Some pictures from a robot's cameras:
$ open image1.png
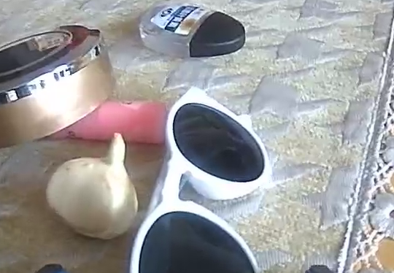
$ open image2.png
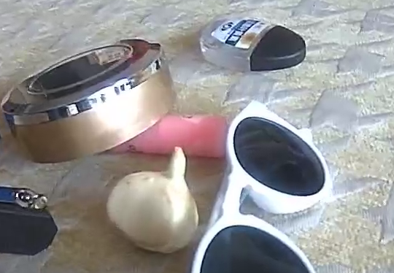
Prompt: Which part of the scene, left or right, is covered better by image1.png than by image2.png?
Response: Right.

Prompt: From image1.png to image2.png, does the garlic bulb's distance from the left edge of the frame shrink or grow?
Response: Grow.

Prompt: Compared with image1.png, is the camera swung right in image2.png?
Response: No.

